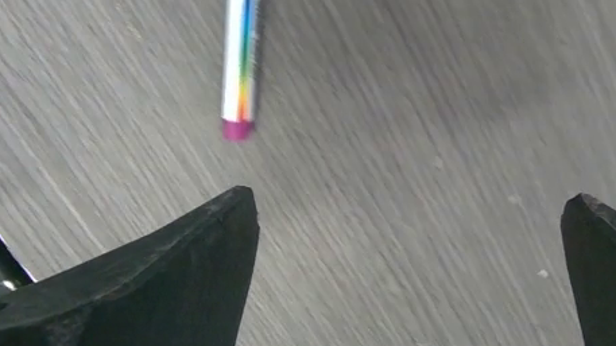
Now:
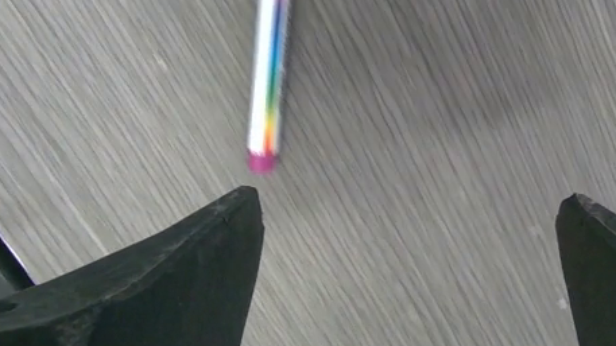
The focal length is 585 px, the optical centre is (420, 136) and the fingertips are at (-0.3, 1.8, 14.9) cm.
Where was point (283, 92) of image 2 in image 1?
[257, 60]
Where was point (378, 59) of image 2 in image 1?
[352, 28]
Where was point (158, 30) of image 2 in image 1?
out of view
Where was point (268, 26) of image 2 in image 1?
out of view
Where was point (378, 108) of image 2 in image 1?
[353, 75]
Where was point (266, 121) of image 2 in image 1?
[239, 88]
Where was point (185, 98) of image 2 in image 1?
[159, 69]
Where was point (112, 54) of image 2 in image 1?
[85, 24]
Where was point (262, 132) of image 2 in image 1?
[236, 99]
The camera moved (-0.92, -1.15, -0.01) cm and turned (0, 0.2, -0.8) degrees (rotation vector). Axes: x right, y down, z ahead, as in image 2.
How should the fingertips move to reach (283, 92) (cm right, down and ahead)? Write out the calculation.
Same point in image 1: (257, 60)
Lens distortion: small
Corrected for the turn = (257, 60) rotated by (0, -0.2, 0.8) degrees = (256, 58)
Parallax in y = 58 - 92 = -34 px
Pixels from centre = 58 - 136 = -78 px
Depth = (focal length * move down - pixels from centre * move ahead) / parallax = (585 * (-1.15) - (-78) * (-0.01)) / (-34) = (-672.75 - 0.78) / (-34) = -673.53 / (-34) = 19.8 cm
Right of the camera = (x - centre x) * depth / focal length = (283 - 420) * 19.8 / 585 = -4.6 cm
Down from the camera = (y - centre y) * depth / focal length = (92 - 136) * 19.8 / 585 = -1.5 cm
Offset = (right, down, depth) - fingertips = (-4.6, -1.5, 19.8) - (-0.3, 1.8, 14.9) = (-4.3, -3.3, 4.9) cm
Between the fingers? no
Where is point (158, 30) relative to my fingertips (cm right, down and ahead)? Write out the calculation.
Same point in image 1: out of view, so can't triangulate
Depth by eye: about 19.0 cm
Right of the camera = (x - centre x) * depth / focal length = (158 - 420) * 19.0 / 585 = -8.5 cm
Down from the camera = (y - centre y) * depth / focal length = (30 - 136) * 19.0 / 585 = -3.4 cm
Offset = (right, down, depth) - fingertips = (-8.5, -3.4, 19.0) - (-0.3, 1.8, 14.9) = (-8.2, -5.2, 4.1) cm
Between the fingers? no
